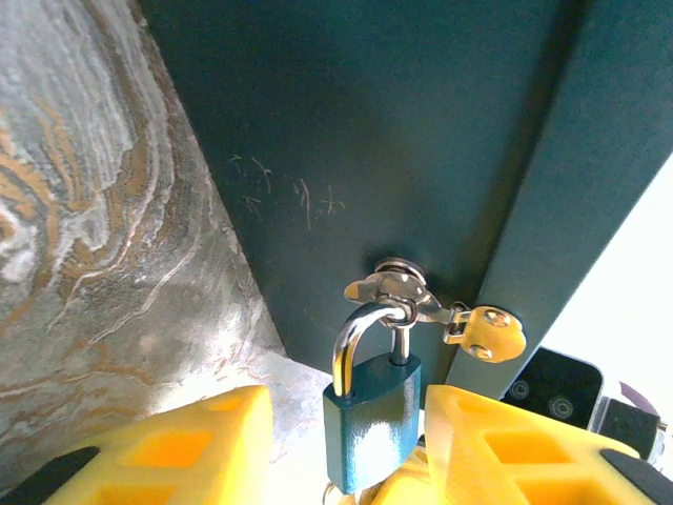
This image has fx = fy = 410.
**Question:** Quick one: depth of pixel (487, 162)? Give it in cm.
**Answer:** 5.9 centimetres, roughly.

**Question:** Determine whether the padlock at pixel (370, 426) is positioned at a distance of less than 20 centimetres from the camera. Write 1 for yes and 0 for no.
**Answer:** 1

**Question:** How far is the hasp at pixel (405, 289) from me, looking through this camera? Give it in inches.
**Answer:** Approximately 3.2 inches.

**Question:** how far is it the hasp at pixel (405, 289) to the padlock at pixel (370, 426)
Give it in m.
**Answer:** 0.029 metres

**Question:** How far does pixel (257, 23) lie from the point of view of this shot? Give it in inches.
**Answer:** The camera is 2.3 inches from pixel (257, 23).

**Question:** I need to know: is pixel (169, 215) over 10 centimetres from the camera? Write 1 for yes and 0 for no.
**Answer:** 0

